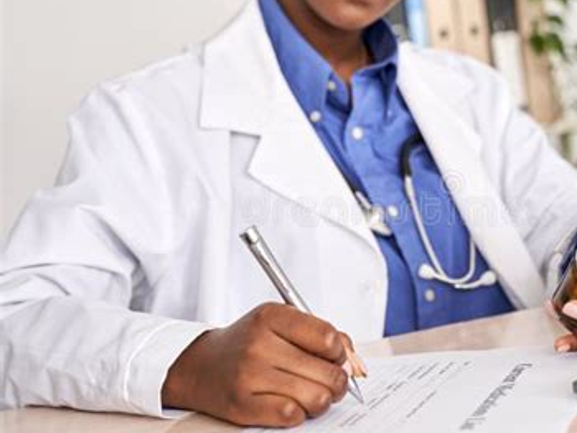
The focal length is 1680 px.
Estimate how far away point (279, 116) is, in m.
1.53
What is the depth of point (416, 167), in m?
1.59
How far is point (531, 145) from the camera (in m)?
1.70
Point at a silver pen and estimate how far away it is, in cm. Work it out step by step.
Position in the image: (286, 287)
Endpoints: (246, 229), (363, 402)
Size in pixels = √((363 - 246)² + (402 - 229)²) = 209 px
Actual size ≈ 13.4 cm
Distance = focal length × actual size / size in pixels = 1680 × 13.4 / 209 = 107.7 cm
